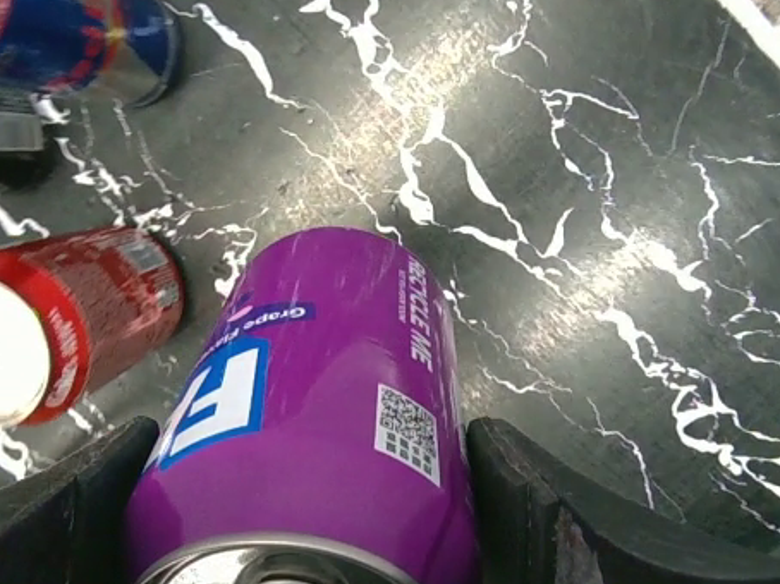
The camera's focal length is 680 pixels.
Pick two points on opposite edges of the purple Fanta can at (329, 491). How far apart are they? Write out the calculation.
Physical size ≈ 5.5 cm
Edge pixels: (137, 485), (469, 496)
Size in pixels = √((469 − 137)² + (496 − 485)²) = 332 px
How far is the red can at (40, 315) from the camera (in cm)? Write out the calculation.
Physical size ≈ 6.1 cm
Edge pixels: (25, 245), (62, 412)
Size in pixels = √((62 − 25)² + (412 − 245)²) = 171 px
Distance = focal length × physical size / size in pixels = 680 × 6.1 / 171 = 24.3 cm
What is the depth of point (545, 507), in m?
0.10
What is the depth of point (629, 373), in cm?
31.3
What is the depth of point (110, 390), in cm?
35.2
